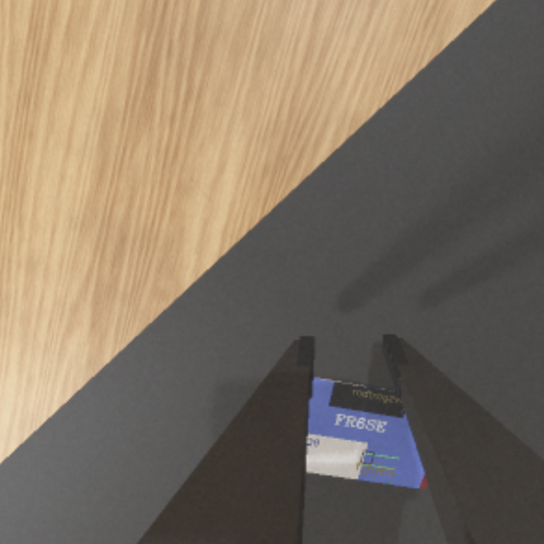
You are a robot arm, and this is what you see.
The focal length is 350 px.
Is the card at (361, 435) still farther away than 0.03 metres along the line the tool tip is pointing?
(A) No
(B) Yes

(A)

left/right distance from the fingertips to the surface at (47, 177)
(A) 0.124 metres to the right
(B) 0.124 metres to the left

(B)

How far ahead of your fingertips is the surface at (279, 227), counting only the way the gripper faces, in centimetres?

1.4 centimetres

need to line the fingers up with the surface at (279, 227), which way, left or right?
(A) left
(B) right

(A)

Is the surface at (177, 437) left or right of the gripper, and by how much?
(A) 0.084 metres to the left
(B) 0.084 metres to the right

(A)

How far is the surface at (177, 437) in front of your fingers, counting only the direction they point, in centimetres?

1.2 centimetres

